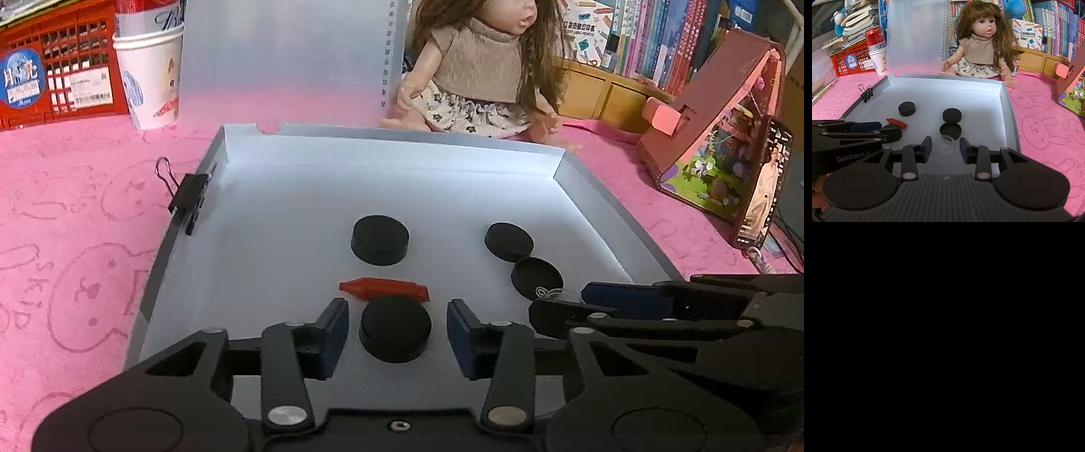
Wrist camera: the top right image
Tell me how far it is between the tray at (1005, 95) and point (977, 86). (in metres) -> The actual distance between the tray at (1005, 95) and point (977, 86) is close to 0.068 metres.
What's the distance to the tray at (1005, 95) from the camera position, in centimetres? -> The estimated depth of the tray at (1005, 95) from the camera is 23.1 centimetres.
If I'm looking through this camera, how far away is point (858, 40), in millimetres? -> The camera is separated from point (858, 40) by 357 millimetres.
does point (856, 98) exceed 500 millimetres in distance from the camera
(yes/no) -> No
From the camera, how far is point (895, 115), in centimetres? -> Along the camera's viewing axis, point (895, 115) is 22.9 centimetres out.
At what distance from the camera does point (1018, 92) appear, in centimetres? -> Along the camera's viewing axis, point (1018, 92) is 28.3 centimetres out.
